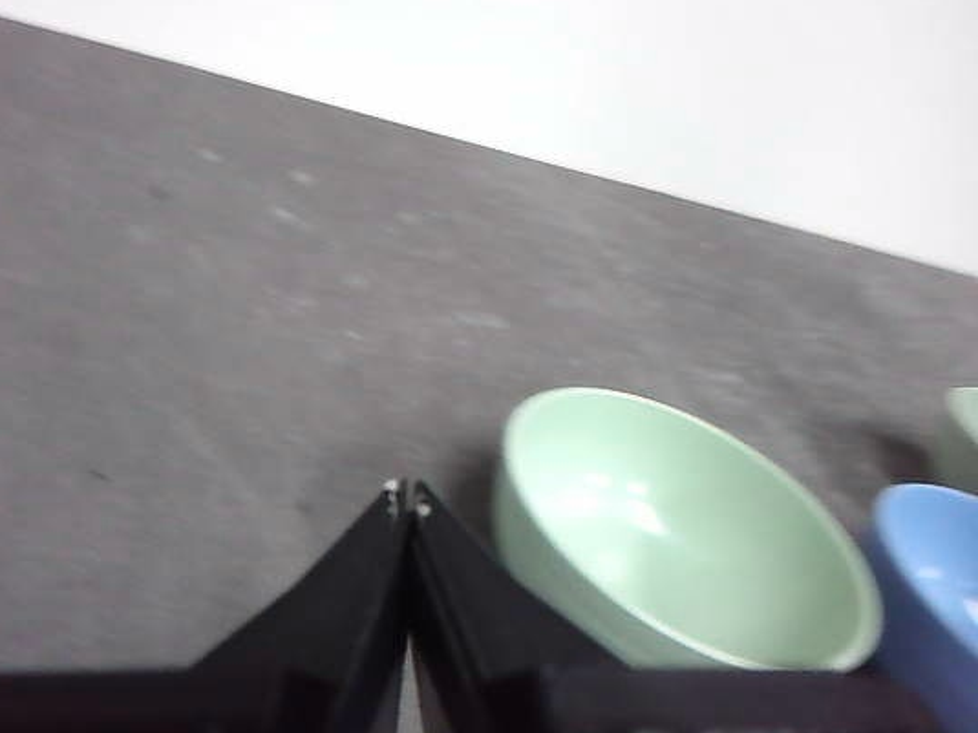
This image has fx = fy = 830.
Input: Left or right of the claw is the blue bowl seen at (924, 543)?
Output: right
Input: Work out how far the gripper fingertips are from the pale green bowl seen at (646, 523). In cm, please.
Output: 24.4
Input: how far ahead along the gripper direction is the blue bowl seen at (924, 543)
In cm, please.
Output: 20.9
